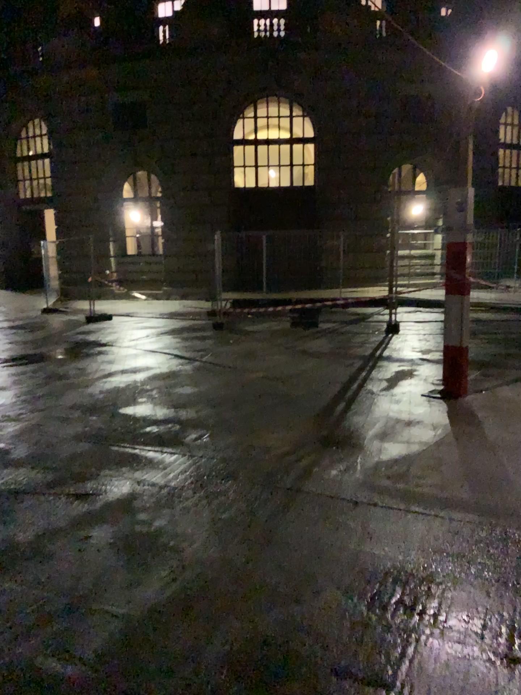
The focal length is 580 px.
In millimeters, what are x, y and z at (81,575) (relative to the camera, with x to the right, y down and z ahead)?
(-775, 1025, 2518)

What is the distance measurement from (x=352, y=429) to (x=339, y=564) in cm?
205

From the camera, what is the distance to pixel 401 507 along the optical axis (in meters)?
3.18

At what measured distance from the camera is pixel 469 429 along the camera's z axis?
4.59 m

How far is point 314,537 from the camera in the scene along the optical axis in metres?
2.85

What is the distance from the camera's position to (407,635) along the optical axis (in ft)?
6.99

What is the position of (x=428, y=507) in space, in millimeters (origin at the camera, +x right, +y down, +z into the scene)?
(931, 922, 3180)

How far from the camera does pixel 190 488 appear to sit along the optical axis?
346 centimetres

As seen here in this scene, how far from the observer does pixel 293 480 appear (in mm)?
3580

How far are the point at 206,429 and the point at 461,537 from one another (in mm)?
2279

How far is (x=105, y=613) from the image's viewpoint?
7.38 feet

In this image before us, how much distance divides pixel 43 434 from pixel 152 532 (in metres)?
1.91

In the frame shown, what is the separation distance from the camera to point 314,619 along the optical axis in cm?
222

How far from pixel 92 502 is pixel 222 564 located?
3.34 ft

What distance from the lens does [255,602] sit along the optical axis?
91.5 inches

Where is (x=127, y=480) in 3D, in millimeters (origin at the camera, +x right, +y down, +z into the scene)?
(-814, 868, 3570)

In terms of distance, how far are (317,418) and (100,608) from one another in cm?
287
